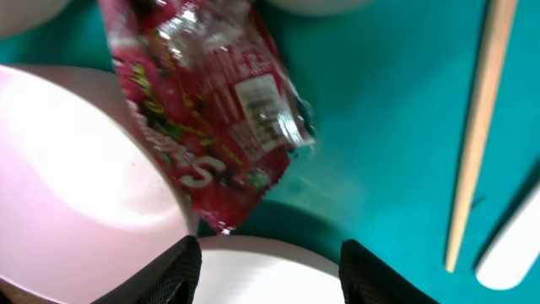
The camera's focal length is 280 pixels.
Operator: What's the as-the-crow-flies distance from the spot at pixel 514,109 to the spot at pixel 277,161, in centimetres? No need to be exact. Spell it out.
Robot: Ten centimetres.
Operator: Guess how far the teal serving tray located at 380,101 is from the lens. I need it in centimetres. No need to be exact. Spell it out.
Robot: Twelve centimetres.
Operator: Give me the depth of the shiny red crinkled wrapper located at 212,111. I need it in centimetres. No need to be exact. Spell it out.
Robot: Ten centimetres.
Operator: What's the distance to the small white bowl located at 68,170 from the camera position, in centimetres? No need to be exact. Spell it out.
Robot: Fifteen centimetres.
Operator: I'd like to know the distance between the teal serving tray located at 380,101 and the shiny red crinkled wrapper located at 212,111. I need it in centimetres. No need to be exact. Spell it out.
Robot: Seven centimetres.
Operator: How far away does the spot at pixel 220,17 sit from the point where this was shot, in centimetres? No need to be exact. Spell it out.
Robot: Ten centimetres.
